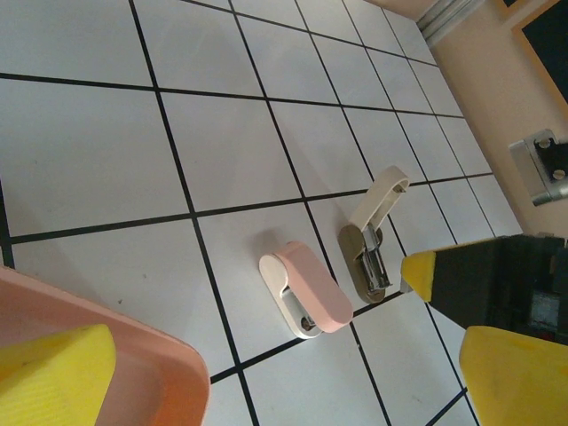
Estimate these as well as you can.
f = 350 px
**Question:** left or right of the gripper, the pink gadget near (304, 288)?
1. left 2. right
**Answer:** 2

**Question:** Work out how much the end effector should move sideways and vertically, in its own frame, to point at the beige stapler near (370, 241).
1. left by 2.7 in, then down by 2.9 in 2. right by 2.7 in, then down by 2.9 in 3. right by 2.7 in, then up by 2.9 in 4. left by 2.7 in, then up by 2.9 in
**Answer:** 2

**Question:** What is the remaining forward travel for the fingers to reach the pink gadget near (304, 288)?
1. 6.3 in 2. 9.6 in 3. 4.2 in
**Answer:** 3

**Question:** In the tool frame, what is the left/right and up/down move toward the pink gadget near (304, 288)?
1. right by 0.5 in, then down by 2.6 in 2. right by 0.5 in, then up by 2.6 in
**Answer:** 1

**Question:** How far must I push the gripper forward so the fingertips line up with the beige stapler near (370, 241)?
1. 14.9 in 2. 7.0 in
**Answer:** 2

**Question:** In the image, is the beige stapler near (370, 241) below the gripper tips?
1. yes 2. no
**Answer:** 2

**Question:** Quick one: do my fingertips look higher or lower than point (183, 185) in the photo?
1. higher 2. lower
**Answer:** 2

